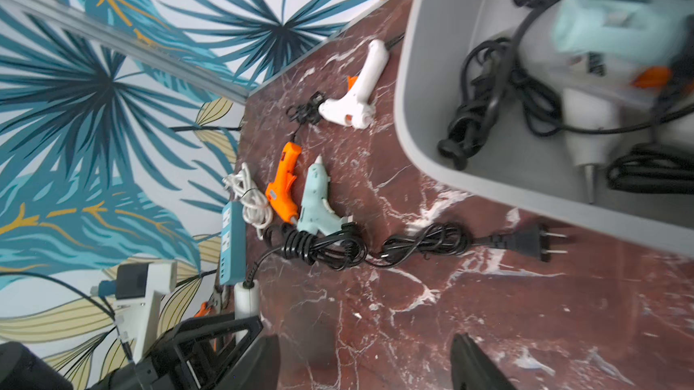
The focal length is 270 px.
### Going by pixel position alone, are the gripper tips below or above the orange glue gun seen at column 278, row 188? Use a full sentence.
In the frame, the gripper tips are below the orange glue gun seen at column 278, row 188.

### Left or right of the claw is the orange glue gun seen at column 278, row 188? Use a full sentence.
With respect to the fingers, the orange glue gun seen at column 278, row 188 is located on the left.

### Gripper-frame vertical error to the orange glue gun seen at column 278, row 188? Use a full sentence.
In the gripper frame, the vertical correction needed to align with the orange glue gun seen at column 278, row 188 is 11.5 cm down.

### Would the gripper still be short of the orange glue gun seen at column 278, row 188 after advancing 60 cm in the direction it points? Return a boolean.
False

